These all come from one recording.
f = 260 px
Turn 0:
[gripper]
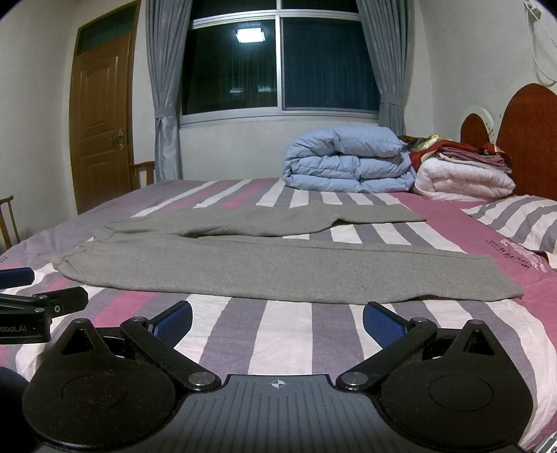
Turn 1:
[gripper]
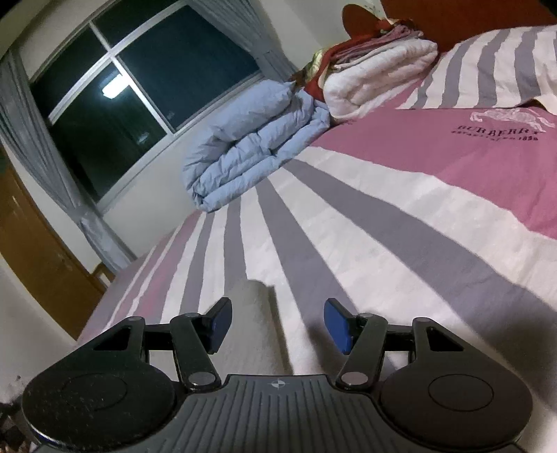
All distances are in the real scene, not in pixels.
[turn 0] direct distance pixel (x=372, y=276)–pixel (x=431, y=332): 307 mm
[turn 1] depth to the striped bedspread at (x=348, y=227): 306 mm
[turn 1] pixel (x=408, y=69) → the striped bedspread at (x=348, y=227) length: 768 mm
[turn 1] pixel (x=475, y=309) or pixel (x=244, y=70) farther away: pixel (x=244, y=70)
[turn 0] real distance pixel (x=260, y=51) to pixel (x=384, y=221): 1816 mm
